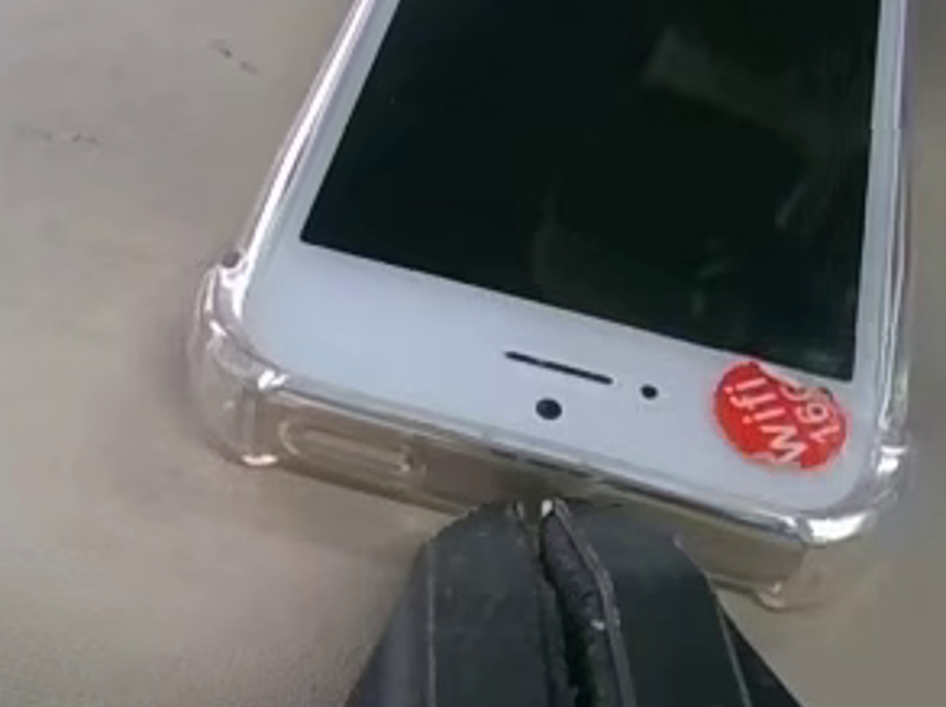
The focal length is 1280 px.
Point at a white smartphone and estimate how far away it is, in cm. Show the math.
Position in the image: (602, 104)
Edge pixels: (328, 56), (906, 208)
Span in pixels = √((906 - 328)² + (208 - 56)²) = 598 px
Actual span ≈ 5.9 cm
Depth = focal length × actual span / span in pixels = 1280 × 5.9 / 598 = 12.6 cm
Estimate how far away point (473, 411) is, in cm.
10.6
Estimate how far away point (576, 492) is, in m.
0.107
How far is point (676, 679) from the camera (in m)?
0.070
